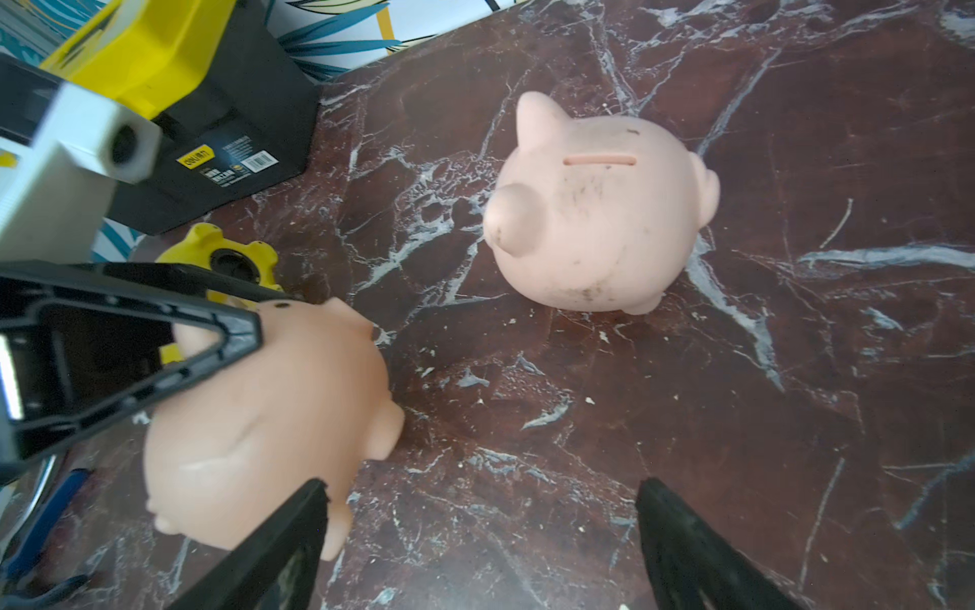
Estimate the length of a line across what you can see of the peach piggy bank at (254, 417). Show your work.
Real span ≈ 7.8 cm
Edges: (194, 386), (356, 471)
Span in the image = sqrt((356 - 194)^2 + (471 - 386)^2) = 183 px
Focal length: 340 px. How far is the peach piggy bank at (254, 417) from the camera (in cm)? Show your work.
Depth = focal length * real span / span in the image = 340 * 7.8 / 183 = 14.5 cm
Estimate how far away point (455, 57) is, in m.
0.403
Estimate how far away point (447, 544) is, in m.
0.224
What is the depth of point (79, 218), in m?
0.166
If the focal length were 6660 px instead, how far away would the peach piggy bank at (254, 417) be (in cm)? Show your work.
Depth = focal length * real span / span in the image = 6660 * 7.8 / 183 = 283.9 cm
